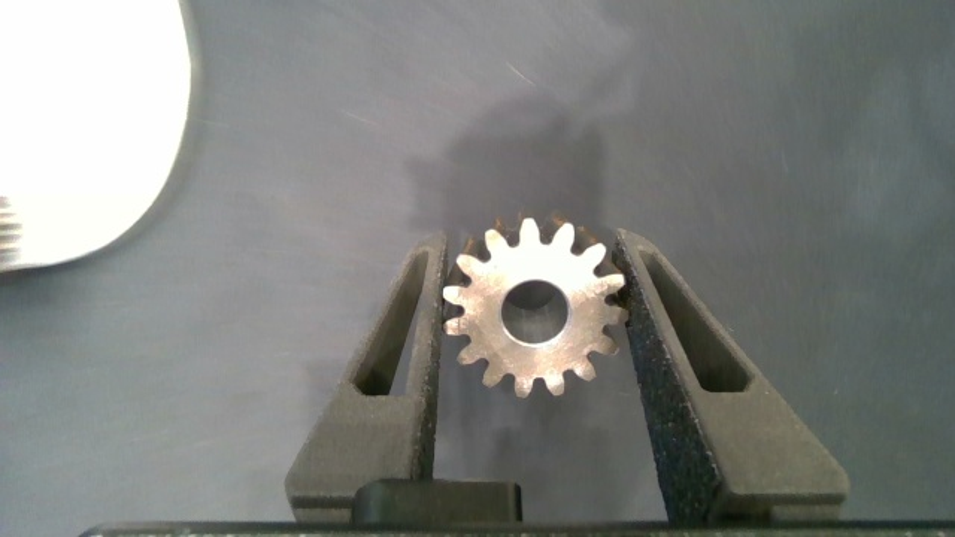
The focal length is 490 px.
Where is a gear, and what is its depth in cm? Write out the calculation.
Position in the image: (531, 328)
Edge pixels: (531, 218), (538, 377)
Apparent size = sqrt((538 - 531)^2 + (377 - 218)^2) = 159 px
True size ≈ 3.5 cm
Depth = focal length * true size / apparent size = 490 * 3.5 / 159 = 10.8 cm
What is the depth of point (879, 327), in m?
0.155
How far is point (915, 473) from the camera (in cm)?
16.5
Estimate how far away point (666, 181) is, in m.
0.149
